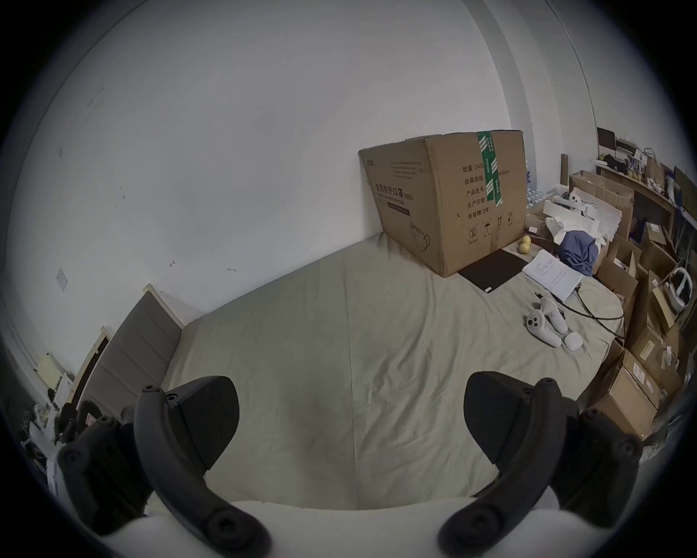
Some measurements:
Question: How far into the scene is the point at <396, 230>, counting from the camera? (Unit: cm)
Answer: 101 centimetres

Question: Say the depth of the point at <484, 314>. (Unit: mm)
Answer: 530 millimetres

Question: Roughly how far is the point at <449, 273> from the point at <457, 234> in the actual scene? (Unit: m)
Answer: 0.16 metres

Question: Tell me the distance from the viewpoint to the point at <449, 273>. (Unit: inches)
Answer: 28 inches

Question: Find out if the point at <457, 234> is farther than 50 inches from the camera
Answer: no

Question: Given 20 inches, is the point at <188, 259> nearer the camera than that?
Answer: no

